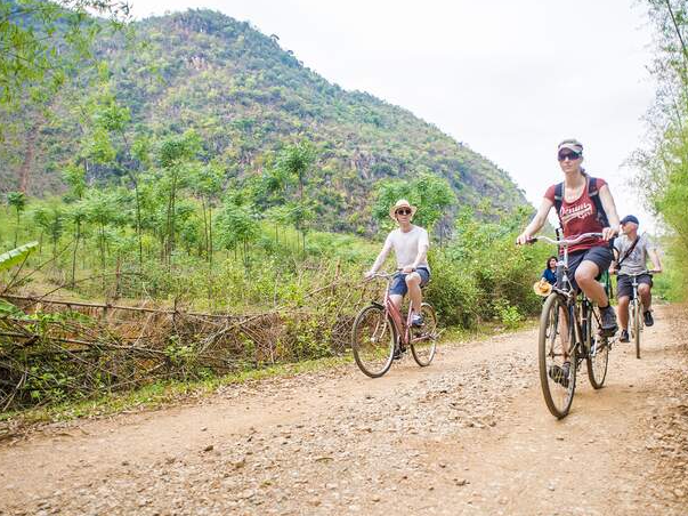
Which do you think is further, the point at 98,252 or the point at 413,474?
the point at 98,252

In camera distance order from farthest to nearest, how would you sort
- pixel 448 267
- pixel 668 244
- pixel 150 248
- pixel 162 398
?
pixel 150 248, pixel 668 244, pixel 448 267, pixel 162 398

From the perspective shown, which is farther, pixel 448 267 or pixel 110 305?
pixel 448 267

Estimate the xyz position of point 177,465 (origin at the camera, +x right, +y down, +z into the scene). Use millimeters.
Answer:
(-1189, 1481, 3747)

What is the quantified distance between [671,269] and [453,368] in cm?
1886

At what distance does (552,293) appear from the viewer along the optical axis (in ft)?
13.7

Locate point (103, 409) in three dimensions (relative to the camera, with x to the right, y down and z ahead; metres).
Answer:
(-2.55, 1.60, 5.59)

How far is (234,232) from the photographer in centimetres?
2523

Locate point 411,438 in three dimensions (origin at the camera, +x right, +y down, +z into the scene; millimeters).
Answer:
(510, 1365, 3890)

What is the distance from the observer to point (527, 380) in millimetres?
5715

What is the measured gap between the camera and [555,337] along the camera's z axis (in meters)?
4.19

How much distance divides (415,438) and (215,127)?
264 ft

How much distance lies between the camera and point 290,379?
22.9ft

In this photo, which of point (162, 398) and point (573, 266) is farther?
point (162, 398)

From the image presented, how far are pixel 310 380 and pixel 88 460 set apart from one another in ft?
10.6

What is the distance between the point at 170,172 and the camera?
23612mm

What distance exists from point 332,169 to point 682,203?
63711mm

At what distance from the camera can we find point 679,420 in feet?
12.3

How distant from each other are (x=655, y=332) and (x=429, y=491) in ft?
32.1

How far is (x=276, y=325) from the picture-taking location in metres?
8.85

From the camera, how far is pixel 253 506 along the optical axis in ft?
9.85

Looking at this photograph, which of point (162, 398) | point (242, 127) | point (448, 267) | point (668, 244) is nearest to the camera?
point (162, 398)

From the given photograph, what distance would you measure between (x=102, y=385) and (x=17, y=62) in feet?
12.4
